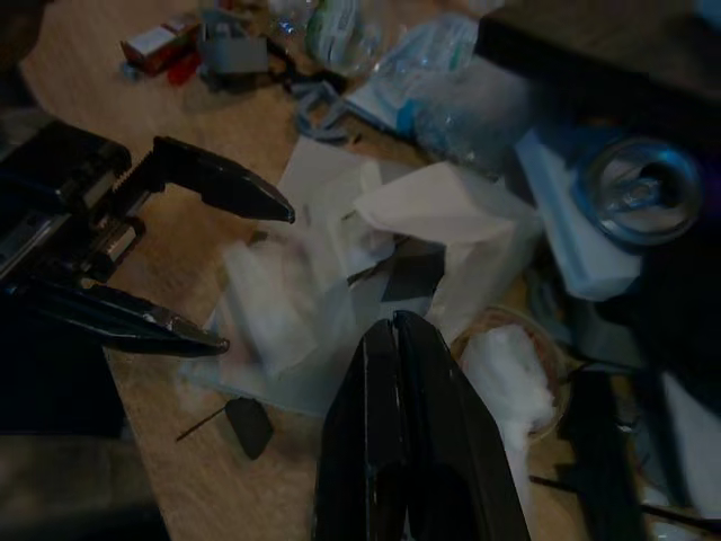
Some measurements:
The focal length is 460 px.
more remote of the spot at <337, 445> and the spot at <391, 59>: The spot at <391, 59>
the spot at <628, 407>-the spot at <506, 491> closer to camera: The spot at <506, 491>
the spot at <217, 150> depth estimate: 38.2 centimeters
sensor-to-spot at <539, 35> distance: 20.2 centimeters
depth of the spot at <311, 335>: 26.2 centimeters
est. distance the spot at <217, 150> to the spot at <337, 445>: 35.3 centimeters
